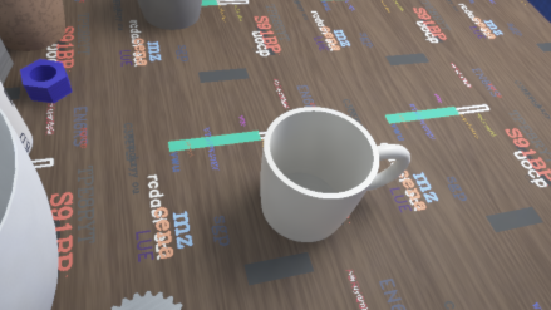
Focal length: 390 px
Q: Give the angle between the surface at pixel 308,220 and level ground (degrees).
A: 87
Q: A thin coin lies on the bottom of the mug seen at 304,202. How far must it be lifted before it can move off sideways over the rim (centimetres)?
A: 6.4
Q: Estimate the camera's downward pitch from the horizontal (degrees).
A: 51
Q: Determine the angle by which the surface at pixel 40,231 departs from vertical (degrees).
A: 5
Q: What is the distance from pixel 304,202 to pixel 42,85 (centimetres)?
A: 23.5
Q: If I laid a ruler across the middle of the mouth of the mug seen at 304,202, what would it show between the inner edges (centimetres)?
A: 6.5
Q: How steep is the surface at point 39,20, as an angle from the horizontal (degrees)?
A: 84
